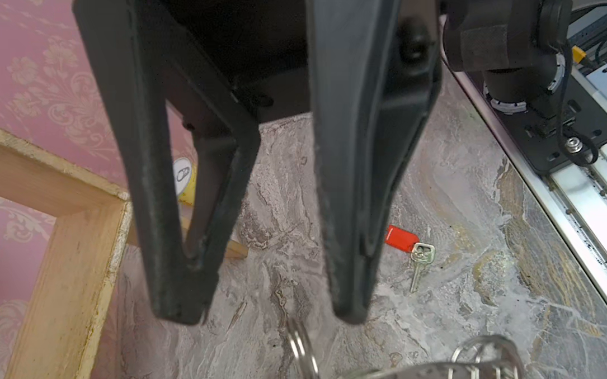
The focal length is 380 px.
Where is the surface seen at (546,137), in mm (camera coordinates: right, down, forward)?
(246, -47, 416)

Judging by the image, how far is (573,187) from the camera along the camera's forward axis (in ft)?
1.30

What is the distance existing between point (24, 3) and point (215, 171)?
1.983 ft

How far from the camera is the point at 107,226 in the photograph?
443 millimetres

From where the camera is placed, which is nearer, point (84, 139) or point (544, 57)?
point (544, 57)

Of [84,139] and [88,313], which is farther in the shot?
[84,139]

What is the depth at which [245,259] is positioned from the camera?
1.971ft

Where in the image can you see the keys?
(401, 237)

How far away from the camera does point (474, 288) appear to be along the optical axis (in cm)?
39.8

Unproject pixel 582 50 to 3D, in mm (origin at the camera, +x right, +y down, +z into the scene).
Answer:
(293, -135, 446)

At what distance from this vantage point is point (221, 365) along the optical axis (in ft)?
1.72

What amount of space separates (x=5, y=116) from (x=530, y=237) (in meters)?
0.81

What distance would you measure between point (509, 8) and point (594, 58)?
0.17 m

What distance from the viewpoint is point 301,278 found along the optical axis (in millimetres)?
519

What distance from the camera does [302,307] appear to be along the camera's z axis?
0.49 meters

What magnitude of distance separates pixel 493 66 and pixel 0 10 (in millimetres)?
652

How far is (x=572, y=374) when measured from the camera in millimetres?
326

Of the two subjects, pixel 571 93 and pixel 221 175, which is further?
pixel 571 93
